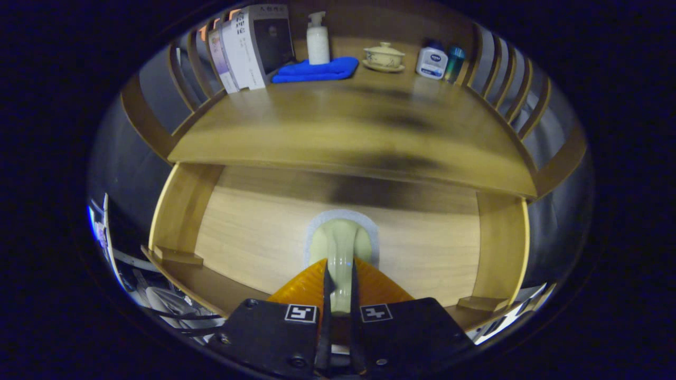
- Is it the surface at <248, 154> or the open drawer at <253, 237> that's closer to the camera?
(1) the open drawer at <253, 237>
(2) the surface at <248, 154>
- 2
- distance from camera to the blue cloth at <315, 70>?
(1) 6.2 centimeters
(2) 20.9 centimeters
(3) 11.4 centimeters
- 2
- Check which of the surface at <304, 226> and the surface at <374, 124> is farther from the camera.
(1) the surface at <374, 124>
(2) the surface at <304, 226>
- 2
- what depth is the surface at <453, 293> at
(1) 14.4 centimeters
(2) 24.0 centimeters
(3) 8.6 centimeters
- 1
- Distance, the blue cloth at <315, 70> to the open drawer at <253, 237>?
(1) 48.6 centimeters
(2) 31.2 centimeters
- 2
